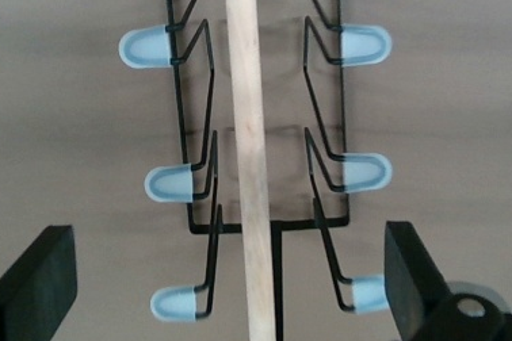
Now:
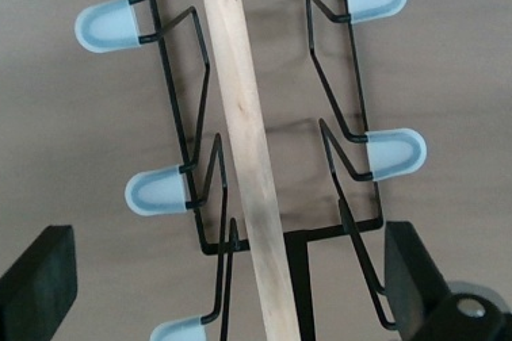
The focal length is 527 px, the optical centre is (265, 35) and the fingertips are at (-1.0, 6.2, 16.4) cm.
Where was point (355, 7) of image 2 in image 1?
[347, 53]
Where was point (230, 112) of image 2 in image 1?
[240, 131]
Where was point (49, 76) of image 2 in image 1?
[70, 64]
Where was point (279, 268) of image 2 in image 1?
[264, 255]
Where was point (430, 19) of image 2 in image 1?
[409, 51]
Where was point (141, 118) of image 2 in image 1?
[148, 109]
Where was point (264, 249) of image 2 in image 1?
[254, 239]
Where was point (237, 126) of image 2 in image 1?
[244, 142]
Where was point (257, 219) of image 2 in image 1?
[251, 216]
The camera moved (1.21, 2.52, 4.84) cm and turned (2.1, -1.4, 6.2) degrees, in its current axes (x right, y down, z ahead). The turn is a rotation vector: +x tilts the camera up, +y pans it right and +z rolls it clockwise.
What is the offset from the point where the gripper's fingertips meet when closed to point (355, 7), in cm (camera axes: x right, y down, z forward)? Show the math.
Match in image 1: (347, 53)
Lens distortion: small
Without the rotation = (347, 53) rotated by (-2.1, 1.4, -6.2) degrees = (363, 63)
Parallax in y = 63 − 7 = 56 px
Pixels from centre = 63 − 35 = 28 px
Depth = (focal length × move down − pixels from centre × move ahead) ÷ parallax = (527 × 2.52 − 28 × 4.84) ÷ 56 = (1328.04 − 135.52) ÷ 56 = 1192.52 ÷ 56 = 21.3 cm
Right of the camera = (x − centre x) × depth ÷ focal length = (355 − 265) × 21.3 ÷ 527 = 3.6 cm
Down from the camera = (y − centre y) × depth ÷ focal length = (7 − 35) × 21.3 ÷ 527 = -1.1 cm
From the fingertips = (right, down, depth) − fingertips = (3.6, -1.1, 21.3) − (-1.0, 6.2, 16.4) = (4.6, -7.3, 4.9) cm
If I closed now, would that point be between the fingertips? no
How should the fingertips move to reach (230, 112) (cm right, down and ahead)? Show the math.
Match in image 1: (240, 131)
Lens distortion: small
Without the rotation = (240, 131) rotated by (-2.1, 1.4, -6.2) degrees = (264, 152)
Parallax in y = 152 − 112 = 40 px
Pixels from centre = 152 − 35 = 117 px
Depth = (focal length × move down − pixels from centre × move ahead) ÷ parallax = (527 × 2.52 − 117 × 4.84) ÷ 40 = (1328.04 − 566.28) ÷ 40 = 761.76 ÷ 40 = 19.0 cm
Right of the camera = (x − centre x) × depth ÷ focal length = (230 − 265) × 19.0 ÷ 527 = -1.3 cm
Down from the camera = (y − centre y) × depth ÷ focal length = (112 − 35) × 19.0 ÷ 527 = 2.8 cm
From the fingertips = (right, down, depth) − fingertips = (-1.3, 2.8, 19.0) − (-1.0, 6.2, 16.4) = (-0.3, -3.4, 2.6) cm
If I closed now, would that point be between the fingertips? no
